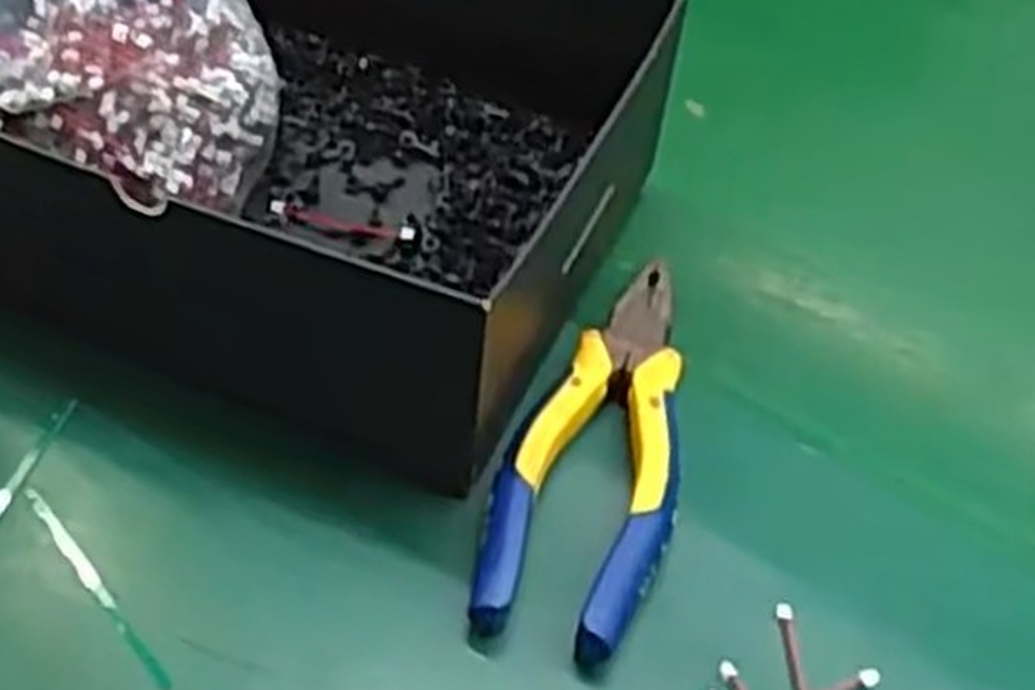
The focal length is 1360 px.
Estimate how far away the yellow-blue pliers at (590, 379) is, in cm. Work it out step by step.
Edge pixels: (666, 267), (577, 666)
Real size parallel to the image plane ≈ 13.4 cm
Apparent size = √((666 − 577)² + (666 − 267)²) = 409 px
Depth = focal length × real size / apparent size = 1360 × 13.4 / 409 = 44.6 cm
